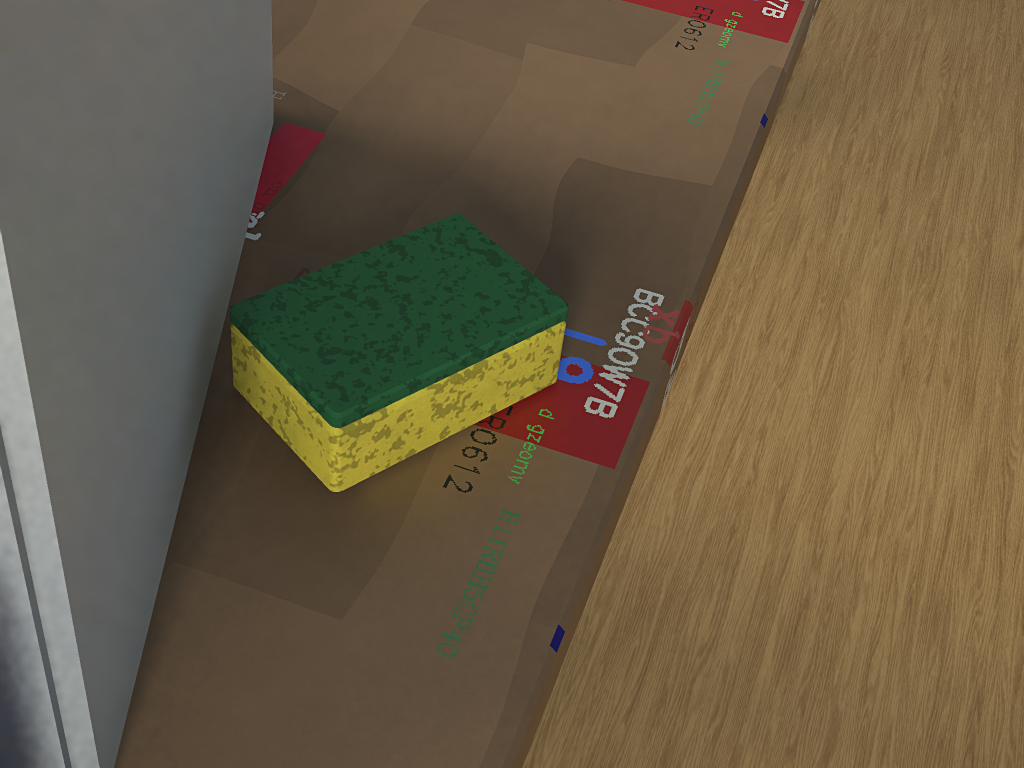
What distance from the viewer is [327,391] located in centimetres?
40.0

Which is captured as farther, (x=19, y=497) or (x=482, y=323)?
(x=482, y=323)

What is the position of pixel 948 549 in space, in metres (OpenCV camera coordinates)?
(0.513, 0.194, 1.675)

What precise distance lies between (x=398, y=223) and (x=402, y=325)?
100 millimetres

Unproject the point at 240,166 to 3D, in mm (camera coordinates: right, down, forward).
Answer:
(-90, -72, 474)

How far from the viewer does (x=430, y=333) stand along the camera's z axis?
42.2cm

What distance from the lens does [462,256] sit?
0.450 m

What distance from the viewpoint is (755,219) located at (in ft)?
6.940

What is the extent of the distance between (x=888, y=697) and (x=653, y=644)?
0.254 m

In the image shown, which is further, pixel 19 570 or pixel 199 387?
pixel 199 387

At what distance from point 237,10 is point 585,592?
207mm

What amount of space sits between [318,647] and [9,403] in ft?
0.491

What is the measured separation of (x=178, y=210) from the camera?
1.215 feet

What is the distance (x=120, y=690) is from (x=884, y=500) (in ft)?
4.860

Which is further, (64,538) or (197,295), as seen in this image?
(197,295)

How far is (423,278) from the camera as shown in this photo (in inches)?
17.33

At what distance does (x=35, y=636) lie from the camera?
29.0 cm

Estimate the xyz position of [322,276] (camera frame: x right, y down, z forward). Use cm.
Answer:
(-5.8, -3.3, 43.6)

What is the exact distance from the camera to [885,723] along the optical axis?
58.61 inches

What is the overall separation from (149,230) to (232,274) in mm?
141

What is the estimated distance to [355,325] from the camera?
0.421 metres
